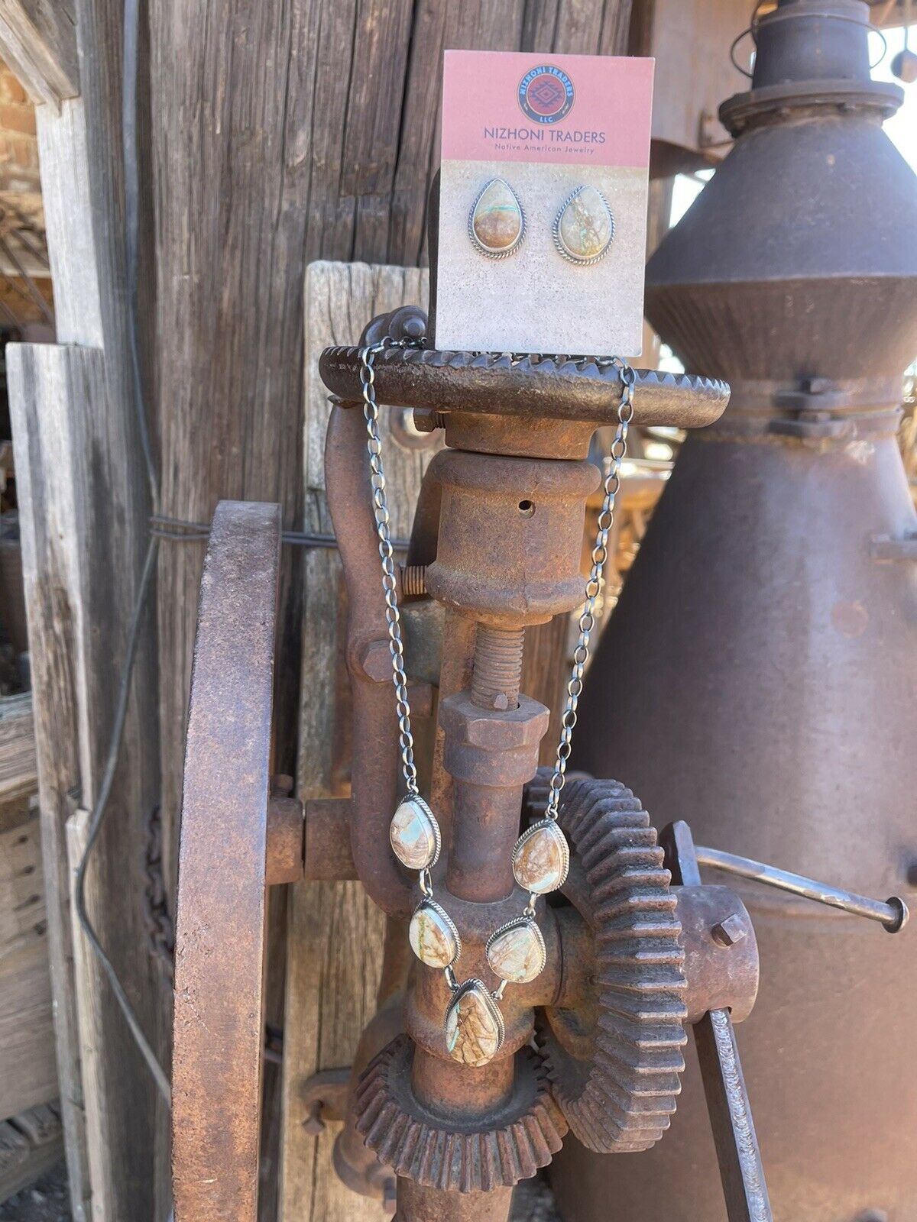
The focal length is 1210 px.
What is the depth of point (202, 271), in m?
0.605
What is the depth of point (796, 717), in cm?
61.3
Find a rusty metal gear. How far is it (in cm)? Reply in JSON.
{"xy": [629, 977], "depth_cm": 39.9}
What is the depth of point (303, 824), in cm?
46.4
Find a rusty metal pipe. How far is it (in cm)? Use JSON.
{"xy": [366, 690], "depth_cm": 45.9}
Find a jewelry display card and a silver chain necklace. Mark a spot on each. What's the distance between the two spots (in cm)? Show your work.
Jewelry display card: pixel (542, 203), depth ≈ 37.3 cm
Silver chain necklace: pixel (419, 816), depth ≈ 40.2 cm
Difference in the image plane ≈ 19.8 cm
Depth difference = 40.2 - 37.3 = 2.9 cm
Total distance = √(difference in the image plane² + depth difference²) = √(19.8² + 2.9²) = 20.0 cm
